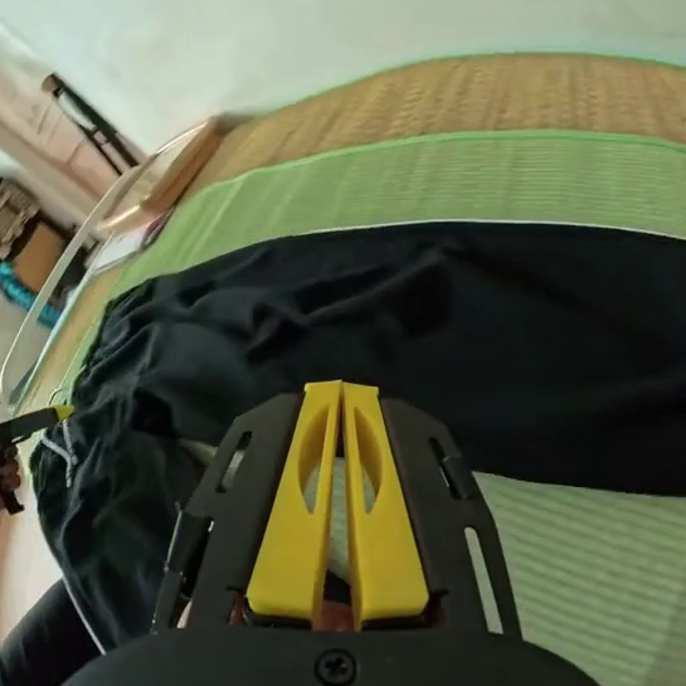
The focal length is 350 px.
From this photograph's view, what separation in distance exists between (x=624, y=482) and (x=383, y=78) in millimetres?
697

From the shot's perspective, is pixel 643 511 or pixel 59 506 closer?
pixel 643 511

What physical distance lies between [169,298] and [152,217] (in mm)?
384

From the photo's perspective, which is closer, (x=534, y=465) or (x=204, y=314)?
(x=534, y=465)

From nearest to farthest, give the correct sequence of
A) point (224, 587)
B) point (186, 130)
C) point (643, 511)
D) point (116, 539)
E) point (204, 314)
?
point (224, 587), point (643, 511), point (116, 539), point (204, 314), point (186, 130)

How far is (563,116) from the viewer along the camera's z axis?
326mm

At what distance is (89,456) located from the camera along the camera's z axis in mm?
395

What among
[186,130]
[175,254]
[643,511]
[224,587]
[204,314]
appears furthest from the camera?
[186,130]

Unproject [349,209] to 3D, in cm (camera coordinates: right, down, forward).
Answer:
(0.7, -15.5, 40.1)

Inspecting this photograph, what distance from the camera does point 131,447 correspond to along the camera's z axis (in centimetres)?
35.5

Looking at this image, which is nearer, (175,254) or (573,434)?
(573,434)

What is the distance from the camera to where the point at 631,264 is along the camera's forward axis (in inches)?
8.38

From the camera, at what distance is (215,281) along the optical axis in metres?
0.439

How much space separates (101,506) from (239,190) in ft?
1.737

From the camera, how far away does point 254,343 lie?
0.344 m

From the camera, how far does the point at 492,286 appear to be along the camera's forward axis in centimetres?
25.8

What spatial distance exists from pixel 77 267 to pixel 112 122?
1.339m

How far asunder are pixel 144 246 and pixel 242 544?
80.3 cm

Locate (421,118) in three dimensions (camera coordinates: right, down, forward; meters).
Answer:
(0.105, -0.310, 0.435)

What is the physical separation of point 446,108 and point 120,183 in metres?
1.013

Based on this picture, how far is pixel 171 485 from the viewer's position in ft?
0.994

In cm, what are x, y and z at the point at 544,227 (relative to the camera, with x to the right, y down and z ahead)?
(16.8, -10.2, 26.8)

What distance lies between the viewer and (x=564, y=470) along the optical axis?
0.174m
